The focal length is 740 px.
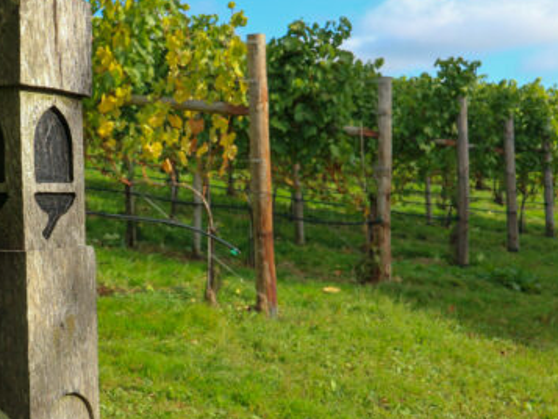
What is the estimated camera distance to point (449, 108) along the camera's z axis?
1374 cm

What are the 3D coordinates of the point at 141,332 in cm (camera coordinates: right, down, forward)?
(-122, 109, 649)

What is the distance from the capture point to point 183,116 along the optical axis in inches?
332

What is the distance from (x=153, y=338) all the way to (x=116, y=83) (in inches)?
98.2

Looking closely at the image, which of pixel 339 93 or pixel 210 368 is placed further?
pixel 339 93

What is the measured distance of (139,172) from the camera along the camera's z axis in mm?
16246

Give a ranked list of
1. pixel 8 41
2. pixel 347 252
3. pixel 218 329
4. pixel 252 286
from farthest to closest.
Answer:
pixel 347 252
pixel 252 286
pixel 218 329
pixel 8 41

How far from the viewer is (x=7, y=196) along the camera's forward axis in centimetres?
161

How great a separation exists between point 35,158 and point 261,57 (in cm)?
614

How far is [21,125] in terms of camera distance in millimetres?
1590

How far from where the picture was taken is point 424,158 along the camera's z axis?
14243 millimetres

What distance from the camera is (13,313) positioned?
1579 millimetres

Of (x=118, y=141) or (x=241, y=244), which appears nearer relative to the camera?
(x=118, y=141)

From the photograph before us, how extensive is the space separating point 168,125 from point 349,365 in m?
3.64

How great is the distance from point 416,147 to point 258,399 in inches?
376

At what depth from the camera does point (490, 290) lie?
11.2 metres

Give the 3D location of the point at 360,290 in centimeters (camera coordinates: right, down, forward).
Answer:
(105, 105, 953)

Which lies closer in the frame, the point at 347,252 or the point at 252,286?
the point at 252,286

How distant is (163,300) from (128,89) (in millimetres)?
2186

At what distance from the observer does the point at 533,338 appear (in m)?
8.74

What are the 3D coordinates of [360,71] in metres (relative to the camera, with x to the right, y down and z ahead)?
(1.22, -2.08, 11.12)

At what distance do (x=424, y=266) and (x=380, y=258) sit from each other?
7.36ft

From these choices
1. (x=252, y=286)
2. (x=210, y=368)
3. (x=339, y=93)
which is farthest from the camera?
(x=339, y=93)
